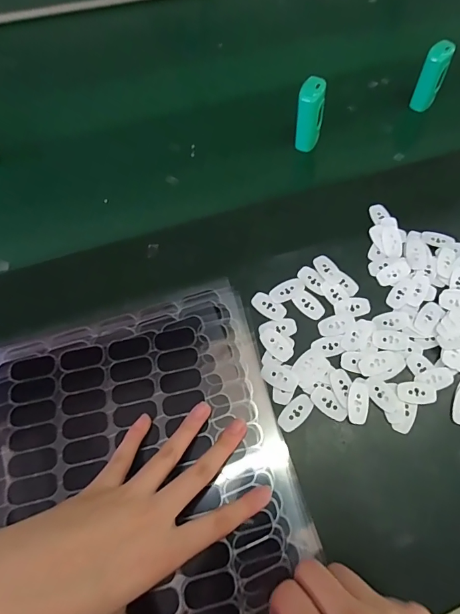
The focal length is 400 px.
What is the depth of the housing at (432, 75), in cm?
44.9
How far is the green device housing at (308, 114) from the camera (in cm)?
41.2
